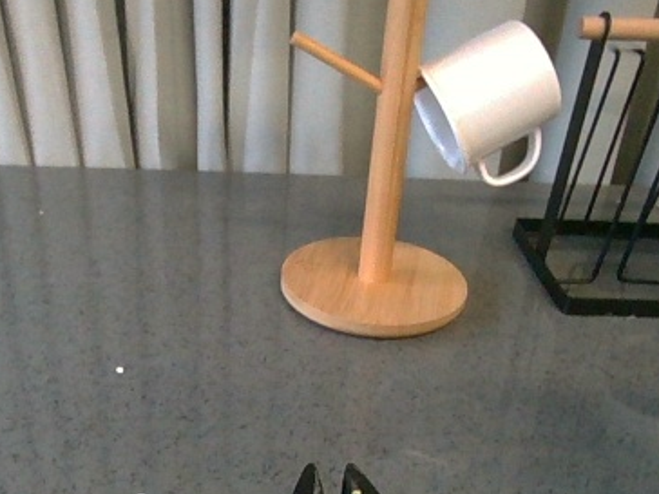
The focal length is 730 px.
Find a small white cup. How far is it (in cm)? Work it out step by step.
Position in the image: (491, 95)
Edge pixels: (433, 140), (557, 79)
Size in the image = sqrt((557 - 433)**2 + (140 - 79)**2) = 138 px
True size ~ 7.9 cm
Depth = focal length * true size / size in the image = 730 * 7.9 / 138 = 41.8 cm
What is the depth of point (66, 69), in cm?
65.6
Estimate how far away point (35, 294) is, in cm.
48.9
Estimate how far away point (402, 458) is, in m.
0.36
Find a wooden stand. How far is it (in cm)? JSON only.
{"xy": [370, 285], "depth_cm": 48.6}
